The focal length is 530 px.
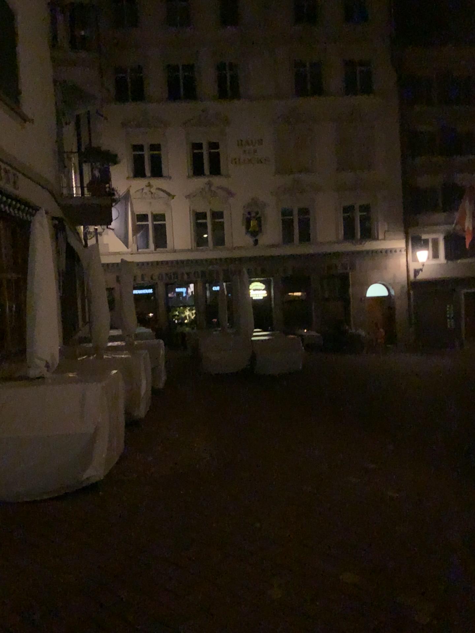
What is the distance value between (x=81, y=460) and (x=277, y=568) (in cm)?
188

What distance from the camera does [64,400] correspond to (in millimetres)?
4246

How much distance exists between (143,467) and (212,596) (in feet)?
7.50

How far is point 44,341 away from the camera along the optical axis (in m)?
4.70

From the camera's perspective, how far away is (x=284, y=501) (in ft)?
13.8

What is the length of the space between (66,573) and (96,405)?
1.44 m

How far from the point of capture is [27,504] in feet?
13.4

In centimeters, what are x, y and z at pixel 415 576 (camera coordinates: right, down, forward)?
(106, 157, 311)

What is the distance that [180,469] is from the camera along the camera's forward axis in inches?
194

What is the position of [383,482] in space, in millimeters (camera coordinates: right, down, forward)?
(1304, 1532, 4664)

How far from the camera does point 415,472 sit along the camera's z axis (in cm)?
492

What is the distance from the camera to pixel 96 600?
9.10ft

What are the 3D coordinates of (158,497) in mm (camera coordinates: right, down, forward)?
(-631, 1516, 4250)

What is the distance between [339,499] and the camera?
14.0 ft

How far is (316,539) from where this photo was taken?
140 inches
